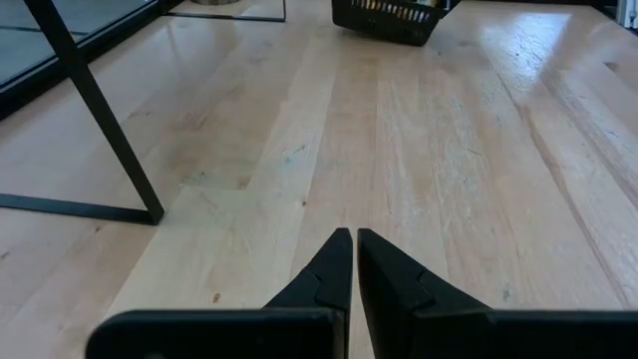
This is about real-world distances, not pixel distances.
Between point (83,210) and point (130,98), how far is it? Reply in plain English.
The vector from point (130,98) to point (83,210) has a length of 16.2 cm.
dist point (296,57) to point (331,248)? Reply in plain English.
The distance from point (296,57) to point (331,248) is 38.3 cm.
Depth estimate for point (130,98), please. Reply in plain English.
In this image, the depth of point (130,98) is roughly 34.6 cm.
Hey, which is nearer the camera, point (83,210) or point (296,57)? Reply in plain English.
In this photo, of point (83,210) and point (296,57), the one closer to the camera is point (83,210).
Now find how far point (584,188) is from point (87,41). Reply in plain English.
The Euclidean distance from point (87,41) to point (584,188) measures 56.4 cm.
